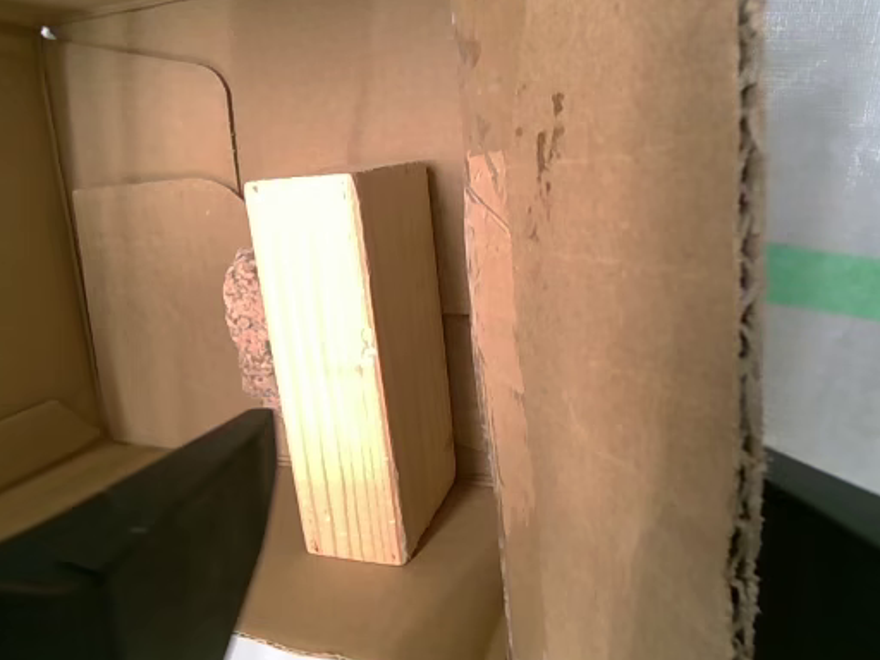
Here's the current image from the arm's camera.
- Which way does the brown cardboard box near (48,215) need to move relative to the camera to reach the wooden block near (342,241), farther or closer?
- closer
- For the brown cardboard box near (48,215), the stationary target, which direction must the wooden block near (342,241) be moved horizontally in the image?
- left
